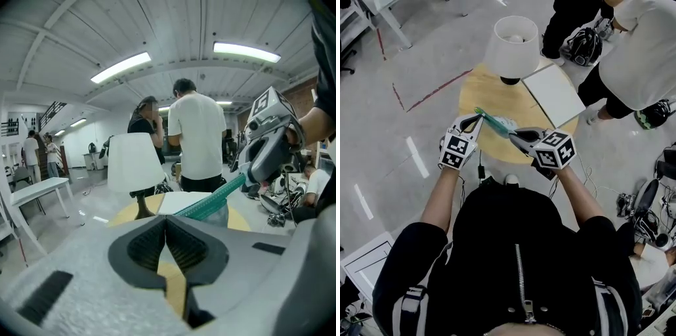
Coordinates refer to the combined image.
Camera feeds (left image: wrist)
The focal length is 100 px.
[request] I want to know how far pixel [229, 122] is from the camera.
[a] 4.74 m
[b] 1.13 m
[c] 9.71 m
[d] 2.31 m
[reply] a
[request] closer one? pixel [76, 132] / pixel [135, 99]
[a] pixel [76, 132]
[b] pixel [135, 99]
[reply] b
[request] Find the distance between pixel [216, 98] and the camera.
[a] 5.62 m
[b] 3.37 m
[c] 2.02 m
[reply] b
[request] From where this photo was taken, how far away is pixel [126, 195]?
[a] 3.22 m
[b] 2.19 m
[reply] b
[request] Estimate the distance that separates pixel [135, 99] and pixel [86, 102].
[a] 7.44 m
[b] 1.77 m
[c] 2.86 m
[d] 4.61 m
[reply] b
